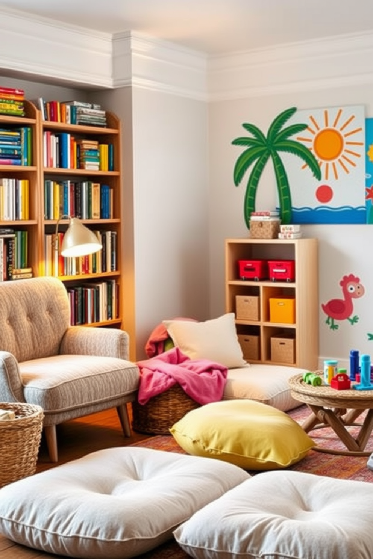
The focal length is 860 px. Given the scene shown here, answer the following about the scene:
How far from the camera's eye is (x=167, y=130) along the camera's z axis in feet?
20.7

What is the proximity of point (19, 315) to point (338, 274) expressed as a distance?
2475 millimetres

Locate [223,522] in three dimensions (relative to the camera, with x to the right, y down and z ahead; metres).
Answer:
(0.12, 0.81, 2.88)

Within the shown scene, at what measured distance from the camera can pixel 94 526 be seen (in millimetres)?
2965

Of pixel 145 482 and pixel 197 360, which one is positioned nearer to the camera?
pixel 145 482

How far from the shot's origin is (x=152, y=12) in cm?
529

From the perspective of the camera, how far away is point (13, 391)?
4270 millimetres

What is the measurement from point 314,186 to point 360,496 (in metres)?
3.55

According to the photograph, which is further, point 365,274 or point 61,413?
point 365,274

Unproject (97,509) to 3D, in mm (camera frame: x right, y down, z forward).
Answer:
(-312, 802, 3006)

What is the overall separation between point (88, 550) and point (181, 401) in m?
1.98

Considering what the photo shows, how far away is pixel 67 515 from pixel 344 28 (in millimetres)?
3997

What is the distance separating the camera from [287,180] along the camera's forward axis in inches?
252

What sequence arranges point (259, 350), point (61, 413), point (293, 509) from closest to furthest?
point (293, 509)
point (61, 413)
point (259, 350)

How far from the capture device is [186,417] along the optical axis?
4.40 meters

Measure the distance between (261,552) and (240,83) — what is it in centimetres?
448

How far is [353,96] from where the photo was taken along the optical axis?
6066mm

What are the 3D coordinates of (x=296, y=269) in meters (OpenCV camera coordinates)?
(0.77, -0.07, 6.05)

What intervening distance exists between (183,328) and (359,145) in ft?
6.04

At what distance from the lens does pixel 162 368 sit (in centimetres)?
496

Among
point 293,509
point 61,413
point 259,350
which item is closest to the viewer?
point 293,509

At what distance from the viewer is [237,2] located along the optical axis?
199 inches

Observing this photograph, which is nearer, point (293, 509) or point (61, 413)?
point (293, 509)
